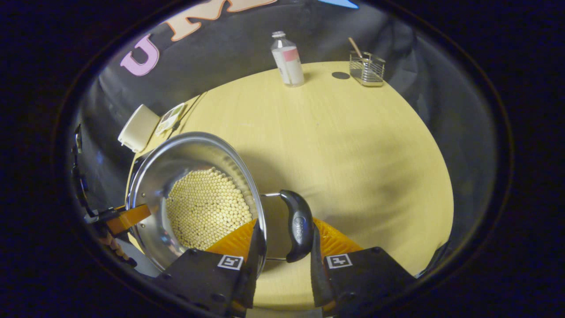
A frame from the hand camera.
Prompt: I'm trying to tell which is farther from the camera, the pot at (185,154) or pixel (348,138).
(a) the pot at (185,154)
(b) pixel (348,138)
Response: b

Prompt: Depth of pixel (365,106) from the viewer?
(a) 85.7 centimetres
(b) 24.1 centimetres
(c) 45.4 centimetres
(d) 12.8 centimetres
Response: b

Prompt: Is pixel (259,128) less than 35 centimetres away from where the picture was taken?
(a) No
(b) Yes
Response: b

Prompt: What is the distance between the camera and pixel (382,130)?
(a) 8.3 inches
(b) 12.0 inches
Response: a

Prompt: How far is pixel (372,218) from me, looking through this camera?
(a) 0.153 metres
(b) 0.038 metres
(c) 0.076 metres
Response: a

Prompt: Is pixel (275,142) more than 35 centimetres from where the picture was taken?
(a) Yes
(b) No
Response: b

